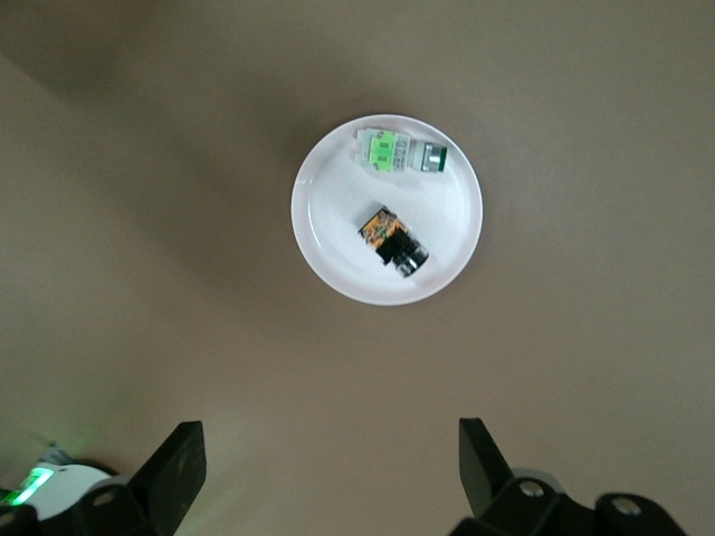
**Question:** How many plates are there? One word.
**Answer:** One

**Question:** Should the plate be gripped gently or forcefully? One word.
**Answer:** Gently

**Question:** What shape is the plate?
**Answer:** The plate is round.

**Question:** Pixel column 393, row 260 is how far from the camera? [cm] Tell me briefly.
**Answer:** It's roughly 41.6cm from the lens.

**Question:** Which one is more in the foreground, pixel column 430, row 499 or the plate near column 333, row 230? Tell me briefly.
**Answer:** It looks like the plate near column 333, row 230 is nearer.

